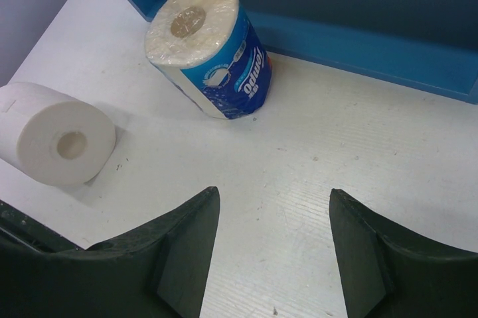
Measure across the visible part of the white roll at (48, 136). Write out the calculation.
True span: about 10.4 cm
Endpoints: (33, 179), (65, 94)
Span in the image = sqrt((65 - 33)^2 + (179 - 94)^2) = 91 px
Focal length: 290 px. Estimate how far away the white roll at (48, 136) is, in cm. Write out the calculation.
Distance = focal length * true span / span in the image = 290 * 10.4 / 91 = 33.1 cm
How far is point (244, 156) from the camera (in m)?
0.339
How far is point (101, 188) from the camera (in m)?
0.383
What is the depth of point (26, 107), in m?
0.319
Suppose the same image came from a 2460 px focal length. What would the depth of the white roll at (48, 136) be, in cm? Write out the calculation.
Distance = focal length * true span / span in the image = 2460 * 10.4 / 91 = 281.1 cm
